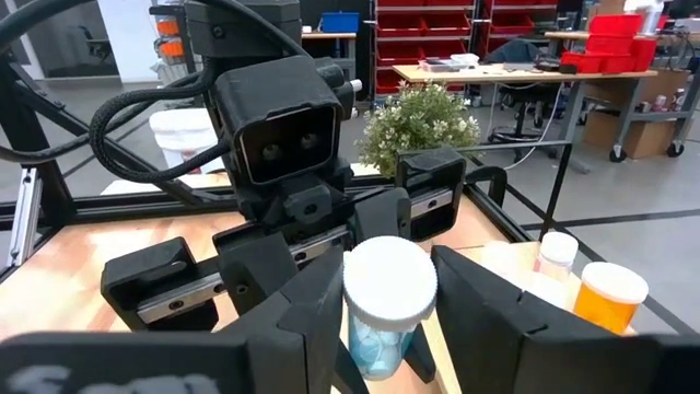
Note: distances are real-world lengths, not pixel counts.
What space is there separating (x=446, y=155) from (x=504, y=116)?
369.9 cm

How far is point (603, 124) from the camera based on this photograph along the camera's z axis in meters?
2.936

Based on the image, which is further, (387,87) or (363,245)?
(387,87)

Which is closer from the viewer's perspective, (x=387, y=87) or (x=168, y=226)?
(x=168, y=226)

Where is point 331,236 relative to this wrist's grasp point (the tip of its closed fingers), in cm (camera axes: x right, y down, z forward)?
(-2.1, 0.2, 7.5)

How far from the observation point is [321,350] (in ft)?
0.231

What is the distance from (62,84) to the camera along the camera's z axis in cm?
456.7

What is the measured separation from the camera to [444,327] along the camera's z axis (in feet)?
0.303

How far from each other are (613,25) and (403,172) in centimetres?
289.0

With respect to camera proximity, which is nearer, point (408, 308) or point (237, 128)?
point (408, 308)

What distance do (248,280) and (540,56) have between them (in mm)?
3149

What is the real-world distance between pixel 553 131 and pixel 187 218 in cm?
330.3

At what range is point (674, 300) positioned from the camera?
152.0 cm

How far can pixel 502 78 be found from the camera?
230.7 cm

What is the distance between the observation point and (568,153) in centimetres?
41.3

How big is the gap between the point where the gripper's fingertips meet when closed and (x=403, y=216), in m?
0.072

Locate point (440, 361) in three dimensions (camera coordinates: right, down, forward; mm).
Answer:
(77, 141, 304)

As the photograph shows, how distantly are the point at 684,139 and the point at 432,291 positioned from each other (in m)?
3.848

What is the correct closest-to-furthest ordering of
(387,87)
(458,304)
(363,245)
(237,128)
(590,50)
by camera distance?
1. (458,304)
2. (363,245)
3. (237,128)
4. (590,50)
5. (387,87)

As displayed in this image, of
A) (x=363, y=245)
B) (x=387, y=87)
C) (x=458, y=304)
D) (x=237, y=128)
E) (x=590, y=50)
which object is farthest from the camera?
(x=387, y=87)

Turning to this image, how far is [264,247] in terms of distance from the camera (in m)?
0.154

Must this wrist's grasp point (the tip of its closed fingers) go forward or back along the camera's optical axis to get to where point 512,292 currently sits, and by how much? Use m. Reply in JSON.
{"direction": "back", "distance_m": 0.036}

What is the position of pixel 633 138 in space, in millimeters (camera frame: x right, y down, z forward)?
(2288, -484, 2840)

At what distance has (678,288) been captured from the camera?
5.184 feet

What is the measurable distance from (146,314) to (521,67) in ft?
9.696

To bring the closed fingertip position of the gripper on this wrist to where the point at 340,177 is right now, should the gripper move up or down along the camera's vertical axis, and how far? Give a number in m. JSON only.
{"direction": "up", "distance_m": 0.029}

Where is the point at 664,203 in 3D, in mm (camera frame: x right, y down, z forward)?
(2029, 31, 2272)
